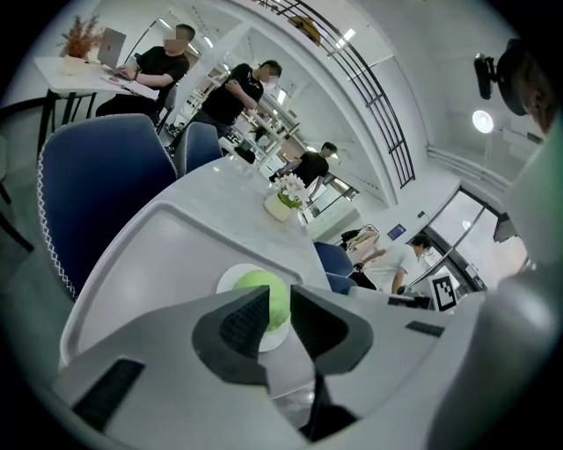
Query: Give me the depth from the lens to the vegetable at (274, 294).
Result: 19.0 centimetres
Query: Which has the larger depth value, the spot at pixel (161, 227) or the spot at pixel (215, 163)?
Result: the spot at pixel (215, 163)
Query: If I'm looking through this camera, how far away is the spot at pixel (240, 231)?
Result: 35.8 centimetres
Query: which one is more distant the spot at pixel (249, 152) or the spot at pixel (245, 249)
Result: the spot at pixel (249, 152)
